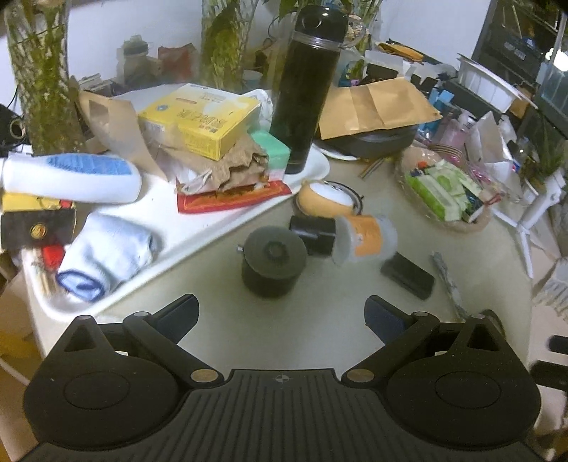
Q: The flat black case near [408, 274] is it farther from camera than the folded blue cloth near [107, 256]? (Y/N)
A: Y
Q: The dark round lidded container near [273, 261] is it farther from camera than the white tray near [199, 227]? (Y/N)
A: N
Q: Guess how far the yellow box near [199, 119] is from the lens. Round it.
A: Roughly 9 inches
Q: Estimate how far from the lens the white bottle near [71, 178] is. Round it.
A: Roughly 8 inches
